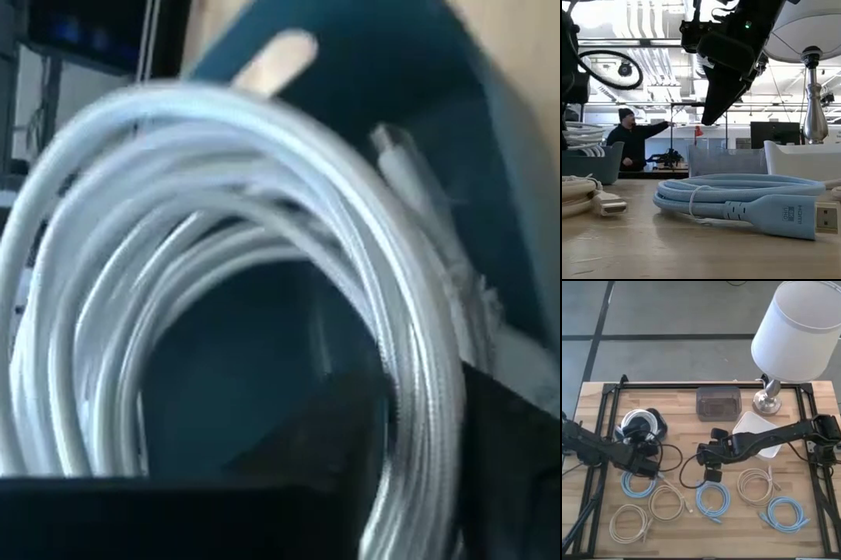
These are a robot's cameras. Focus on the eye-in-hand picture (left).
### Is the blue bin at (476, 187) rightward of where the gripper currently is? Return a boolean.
true

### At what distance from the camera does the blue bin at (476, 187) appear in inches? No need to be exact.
7 in

